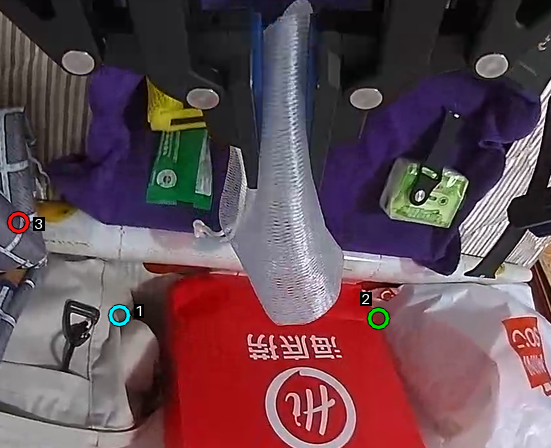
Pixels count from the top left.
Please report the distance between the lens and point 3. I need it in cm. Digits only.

24.9

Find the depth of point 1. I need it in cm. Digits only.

36.3

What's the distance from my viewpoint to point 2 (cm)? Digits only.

47.6

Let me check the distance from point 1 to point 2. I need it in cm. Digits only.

30.1

